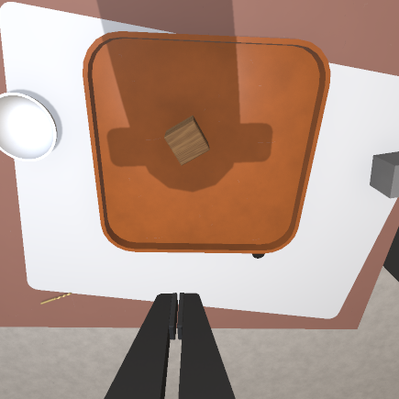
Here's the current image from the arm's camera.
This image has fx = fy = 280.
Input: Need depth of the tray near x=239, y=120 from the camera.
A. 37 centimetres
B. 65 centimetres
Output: A
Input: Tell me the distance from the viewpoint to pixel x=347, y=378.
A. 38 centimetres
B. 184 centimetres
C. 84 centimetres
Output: B
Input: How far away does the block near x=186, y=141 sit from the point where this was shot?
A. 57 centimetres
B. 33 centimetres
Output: B
